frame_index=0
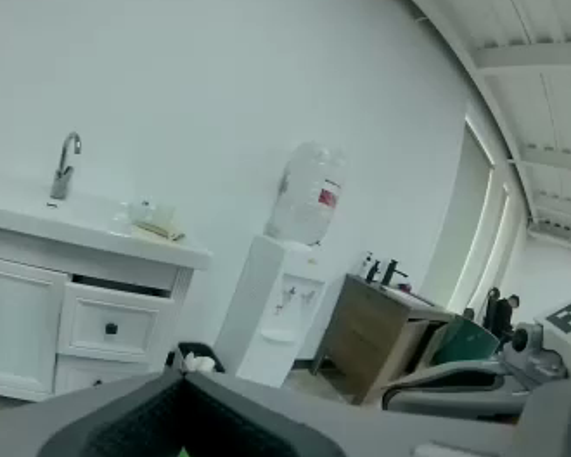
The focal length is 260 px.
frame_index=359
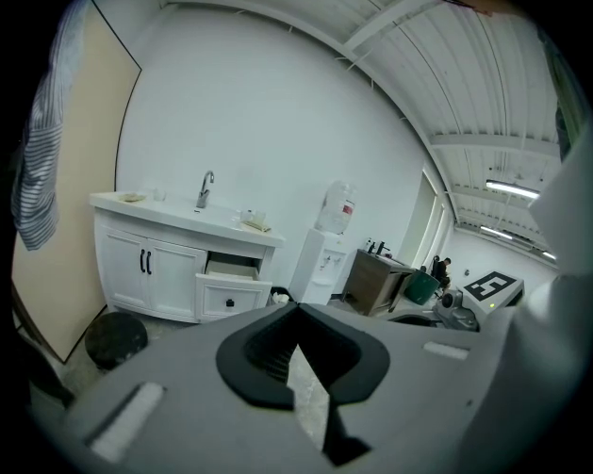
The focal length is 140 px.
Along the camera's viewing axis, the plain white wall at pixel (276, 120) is 0.91 m out.
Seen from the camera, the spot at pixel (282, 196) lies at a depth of 1.12 m.
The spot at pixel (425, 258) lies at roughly 3.15 m from the camera.
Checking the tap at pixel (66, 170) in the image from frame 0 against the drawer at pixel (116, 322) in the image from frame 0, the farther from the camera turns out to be the tap.
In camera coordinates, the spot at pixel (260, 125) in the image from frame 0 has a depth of 1.20 m.
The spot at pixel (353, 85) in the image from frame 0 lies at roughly 1.49 m from the camera.
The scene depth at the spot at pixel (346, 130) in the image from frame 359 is 1.15 m.
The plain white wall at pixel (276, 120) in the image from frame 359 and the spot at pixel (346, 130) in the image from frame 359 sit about 0.69 m from each other.
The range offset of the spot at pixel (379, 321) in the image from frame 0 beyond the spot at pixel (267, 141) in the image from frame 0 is 0.30 m.
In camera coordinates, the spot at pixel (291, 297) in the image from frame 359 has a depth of 1.18 m.
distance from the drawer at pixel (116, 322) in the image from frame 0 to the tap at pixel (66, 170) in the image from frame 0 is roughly 0.59 m
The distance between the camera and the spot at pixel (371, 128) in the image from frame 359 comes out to 1.24 m.
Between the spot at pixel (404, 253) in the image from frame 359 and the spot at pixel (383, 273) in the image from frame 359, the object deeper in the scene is the spot at pixel (404, 253) in the image from frame 359.
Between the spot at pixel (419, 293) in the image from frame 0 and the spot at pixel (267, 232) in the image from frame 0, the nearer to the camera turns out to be the spot at pixel (267, 232) in the image from frame 0.
